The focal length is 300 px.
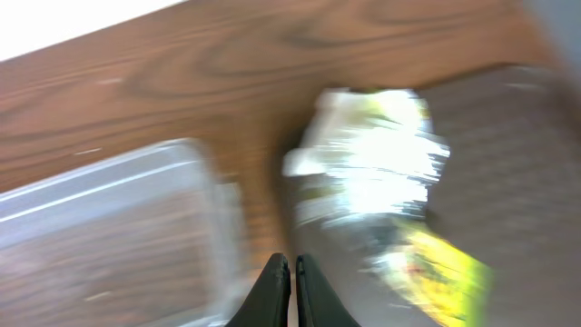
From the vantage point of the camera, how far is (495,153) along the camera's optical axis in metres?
0.275

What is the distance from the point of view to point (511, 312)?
242 mm

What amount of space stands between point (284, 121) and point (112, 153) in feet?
0.643

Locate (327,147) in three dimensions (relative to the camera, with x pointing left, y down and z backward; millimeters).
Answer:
(-30, -14, -260)

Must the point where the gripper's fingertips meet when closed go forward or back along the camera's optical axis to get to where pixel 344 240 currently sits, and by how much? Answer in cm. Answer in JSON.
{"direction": "forward", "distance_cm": 17.6}

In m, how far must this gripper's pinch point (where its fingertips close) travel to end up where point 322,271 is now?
0.185

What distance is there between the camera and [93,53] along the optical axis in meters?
0.365

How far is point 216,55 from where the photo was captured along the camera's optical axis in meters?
0.342

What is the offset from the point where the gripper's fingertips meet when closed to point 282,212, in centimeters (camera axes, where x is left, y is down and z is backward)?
(0.8, 1.3, -18.9)

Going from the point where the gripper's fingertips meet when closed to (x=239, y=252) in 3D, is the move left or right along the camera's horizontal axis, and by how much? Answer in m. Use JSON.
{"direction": "left", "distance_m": 0.050}

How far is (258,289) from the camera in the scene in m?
0.068

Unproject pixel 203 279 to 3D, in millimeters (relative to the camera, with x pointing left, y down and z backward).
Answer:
(84, 109, -278)

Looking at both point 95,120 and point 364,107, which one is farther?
point 95,120

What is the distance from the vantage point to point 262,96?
0.322 metres

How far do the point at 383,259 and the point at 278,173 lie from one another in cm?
12.6

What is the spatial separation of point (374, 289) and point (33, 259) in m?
0.344

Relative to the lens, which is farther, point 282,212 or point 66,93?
point 66,93

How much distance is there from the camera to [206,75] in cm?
33.7

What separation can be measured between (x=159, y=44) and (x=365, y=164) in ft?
0.931

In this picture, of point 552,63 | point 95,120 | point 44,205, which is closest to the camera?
point 44,205

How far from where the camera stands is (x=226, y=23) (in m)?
0.353

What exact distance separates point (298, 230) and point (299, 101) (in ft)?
0.442

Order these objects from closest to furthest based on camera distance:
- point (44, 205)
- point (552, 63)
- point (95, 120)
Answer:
point (44, 205) < point (552, 63) < point (95, 120)

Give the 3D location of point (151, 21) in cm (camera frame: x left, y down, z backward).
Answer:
(17.7, -17.9, -36.7)

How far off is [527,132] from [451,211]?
0.354 feet

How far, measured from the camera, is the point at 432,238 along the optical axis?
0.852 ft

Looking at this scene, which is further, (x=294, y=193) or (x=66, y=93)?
(x=66, y=93)
